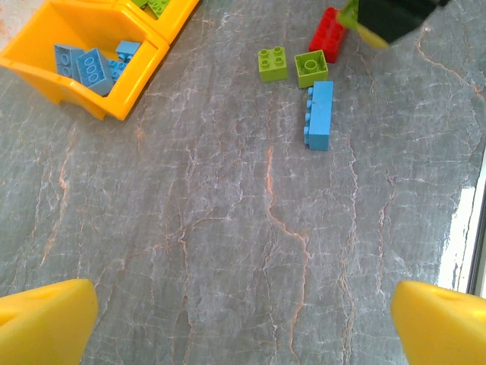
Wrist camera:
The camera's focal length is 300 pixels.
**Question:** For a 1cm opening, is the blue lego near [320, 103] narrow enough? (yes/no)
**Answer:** No

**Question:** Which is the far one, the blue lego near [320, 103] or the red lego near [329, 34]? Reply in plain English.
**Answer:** Ranking the blue lego near [320, 103] and the red lego near [329, 34] by depth, the farther comes out as the red lego.

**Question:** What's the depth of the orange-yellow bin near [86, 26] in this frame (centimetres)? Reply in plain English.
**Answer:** The z-distance from the camera to the orange-yellow bin near [86, 26] is 41.2cm.

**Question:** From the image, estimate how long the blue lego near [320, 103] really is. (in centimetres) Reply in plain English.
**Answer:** A ruler laid along the blue lego near [320, 103] would read about 6.9cm.

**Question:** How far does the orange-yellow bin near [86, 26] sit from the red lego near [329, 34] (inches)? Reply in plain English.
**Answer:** The red lego near [329, 34] and the orange-yellow bin near [86, 26] are 12.9in apart.

